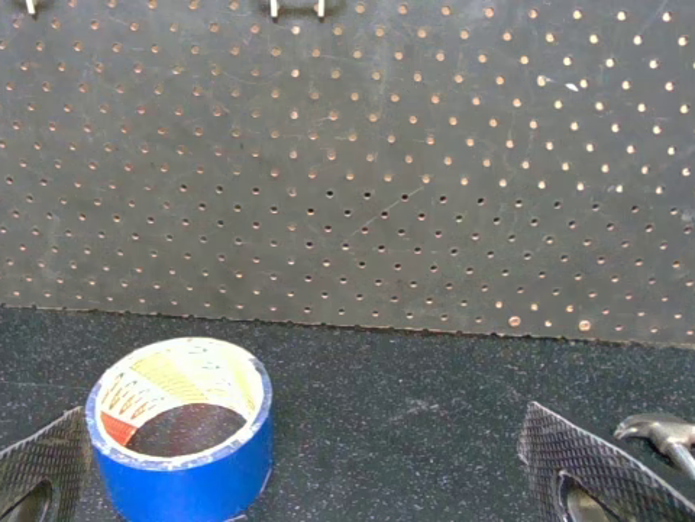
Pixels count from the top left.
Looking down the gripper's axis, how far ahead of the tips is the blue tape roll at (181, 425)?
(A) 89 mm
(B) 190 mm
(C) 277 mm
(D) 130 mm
D
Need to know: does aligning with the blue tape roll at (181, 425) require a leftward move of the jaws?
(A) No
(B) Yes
B
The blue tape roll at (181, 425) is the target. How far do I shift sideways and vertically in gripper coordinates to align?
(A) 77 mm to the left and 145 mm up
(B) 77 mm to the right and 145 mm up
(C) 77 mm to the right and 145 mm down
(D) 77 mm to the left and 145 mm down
D
